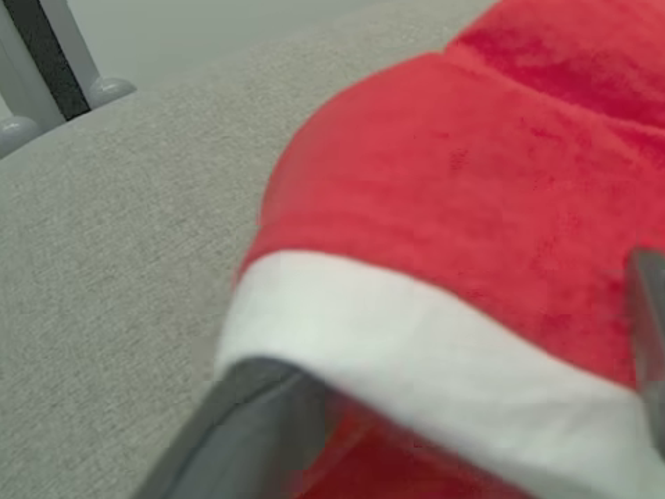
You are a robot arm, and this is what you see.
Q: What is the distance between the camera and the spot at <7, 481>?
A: about 22.3cm
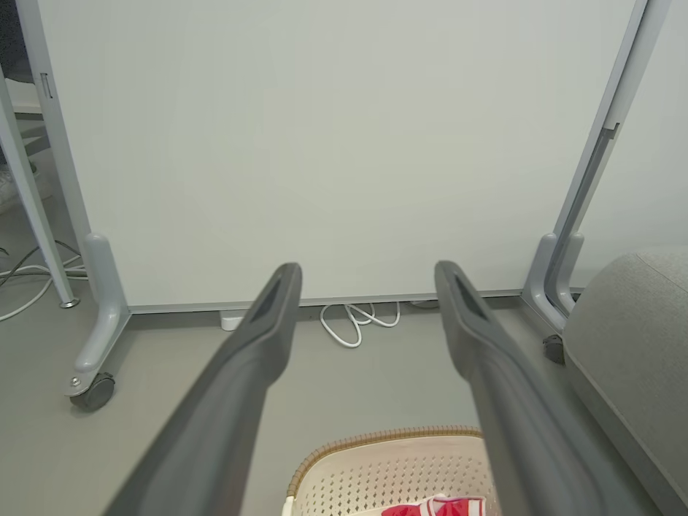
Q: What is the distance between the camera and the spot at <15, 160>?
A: about 71.7cm
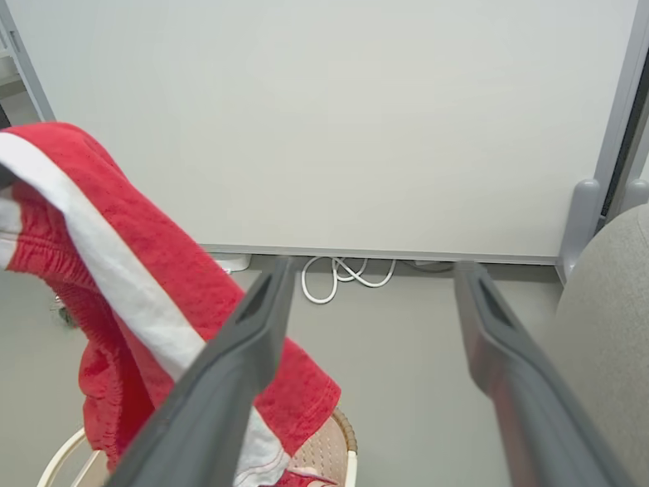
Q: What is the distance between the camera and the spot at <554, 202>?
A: about 65.8cm
